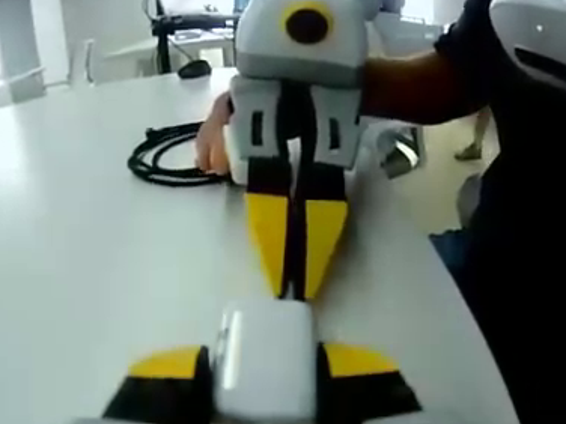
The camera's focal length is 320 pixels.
How much distance separates the camera from the white table at (23, 290)? Answer: Around 149 mm
Please tell me the depth of pixel (431, 286) as seen from the camera. Answer: Around 165 mm
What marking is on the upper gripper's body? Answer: It has a round yellow marking with a dark center.
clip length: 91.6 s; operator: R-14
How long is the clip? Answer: 91.6 s
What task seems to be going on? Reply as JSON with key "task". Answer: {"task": "handling a white block with two grippers"}
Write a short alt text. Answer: Two yellow-and-black grippers meet at a white block above a white table, with a coiled black cable behind.
